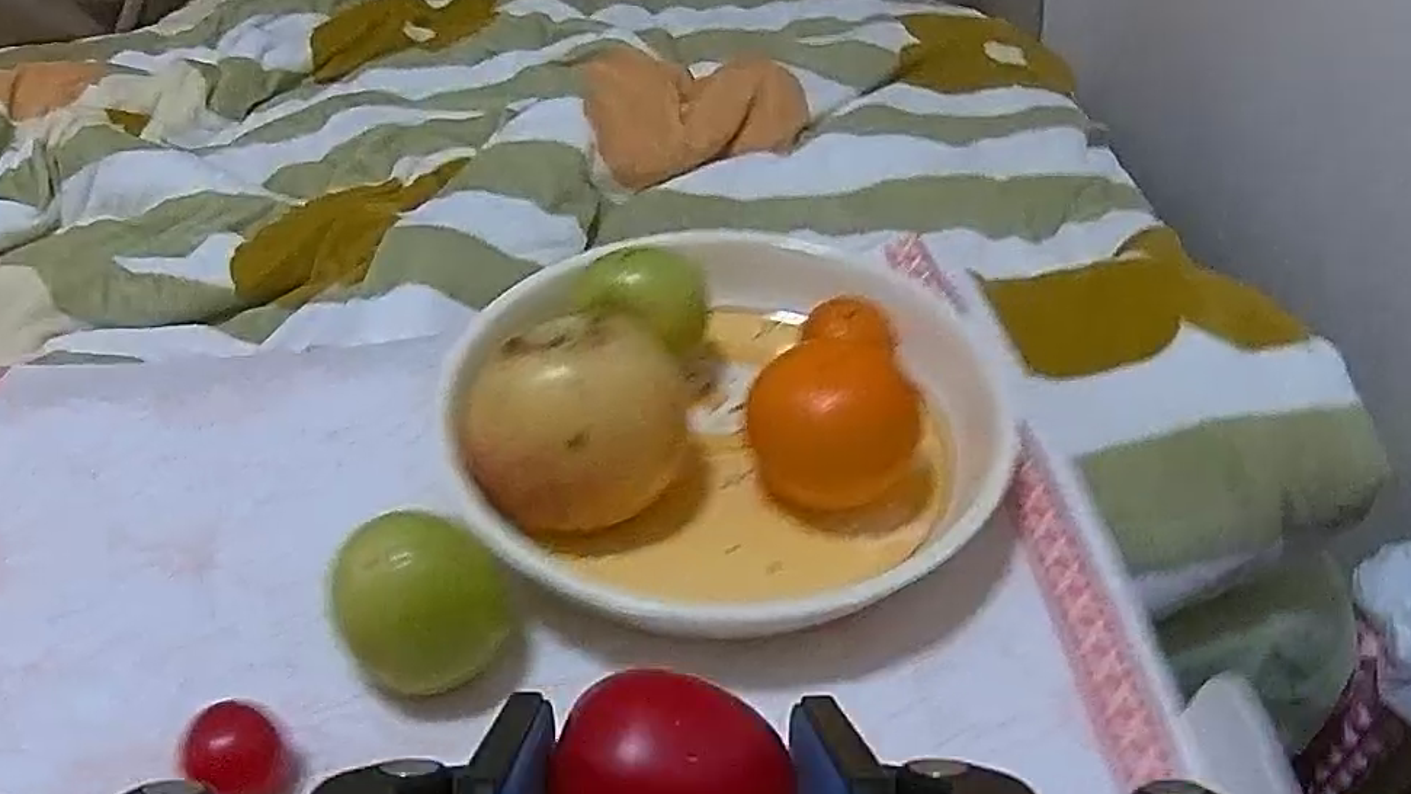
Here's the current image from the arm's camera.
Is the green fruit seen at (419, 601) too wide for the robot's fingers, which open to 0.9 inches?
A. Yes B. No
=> A. Yes
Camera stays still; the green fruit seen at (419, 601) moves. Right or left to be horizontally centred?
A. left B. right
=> B. right
